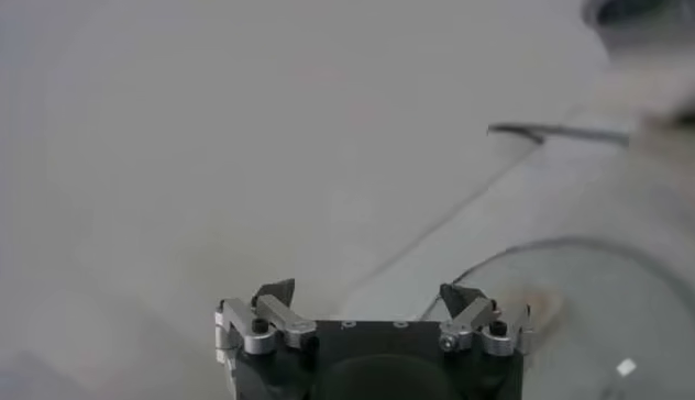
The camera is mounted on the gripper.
**distance from camera to the spot at pixel column 507, row 358? Give it in centimeters.**
Its depth is about 14.3 cm.

**Distance of the spot at pixel column 328, row 374 from the lens? Give it in centimeters.**
13.1 cm from the camera.

**Tell me whether the spot at pixel column 638, row 253 is closer to the camera than the spot at pixel column 20, row 375.**
yes

**If you measured straight from the spot at pixel column 507, row 358 to the spot at pixel column 328, row 374 with a ruler, what would you get? Give it in centimeters.**
7.2 cm or so.

**Tell me which of the spot at pixel column 444, row 177 and the spot at pixel column 604, row 347 sits nearer to the lens.**
The spot at pixel column 604, row 347 is closer.

